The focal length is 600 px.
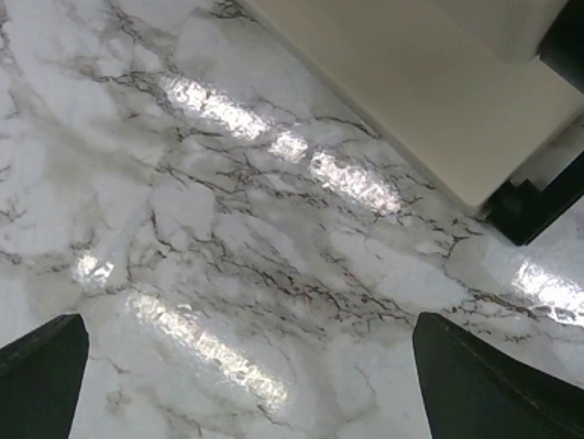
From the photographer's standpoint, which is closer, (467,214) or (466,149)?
(466,149)

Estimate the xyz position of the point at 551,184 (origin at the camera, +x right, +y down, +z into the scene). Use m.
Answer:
(0.109, -0.014, 0.255)

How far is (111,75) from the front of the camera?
0.362m

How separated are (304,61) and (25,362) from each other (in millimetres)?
233

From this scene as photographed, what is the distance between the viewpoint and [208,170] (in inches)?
13.34

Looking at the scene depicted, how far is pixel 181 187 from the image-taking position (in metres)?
0.342

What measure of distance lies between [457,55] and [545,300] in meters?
0.123

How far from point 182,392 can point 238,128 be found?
152 millimetres

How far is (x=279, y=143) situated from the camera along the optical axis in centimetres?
33.0

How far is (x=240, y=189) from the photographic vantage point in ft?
1.091

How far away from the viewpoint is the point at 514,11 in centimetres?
8.1

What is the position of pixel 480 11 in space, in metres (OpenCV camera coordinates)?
(0.027, -0.030, 0.088)

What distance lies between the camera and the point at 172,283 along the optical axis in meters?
0.337

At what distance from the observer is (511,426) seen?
9.0cm

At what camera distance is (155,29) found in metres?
0.357

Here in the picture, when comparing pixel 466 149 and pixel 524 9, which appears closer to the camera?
pixel 524 9

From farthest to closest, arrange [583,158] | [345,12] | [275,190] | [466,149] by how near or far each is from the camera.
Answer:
[275,190] > [345,12] > [466,149] > [583,158]

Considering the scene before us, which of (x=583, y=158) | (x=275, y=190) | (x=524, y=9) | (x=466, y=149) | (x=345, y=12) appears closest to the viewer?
(x=524, y=9)

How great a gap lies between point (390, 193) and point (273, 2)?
0.114m

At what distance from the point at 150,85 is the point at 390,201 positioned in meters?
0.157

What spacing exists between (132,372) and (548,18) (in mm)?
308

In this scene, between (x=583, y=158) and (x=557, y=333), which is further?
(x=557, y=333)

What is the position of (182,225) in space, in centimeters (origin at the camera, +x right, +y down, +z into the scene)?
(-6.3, 0.4, 33.9)
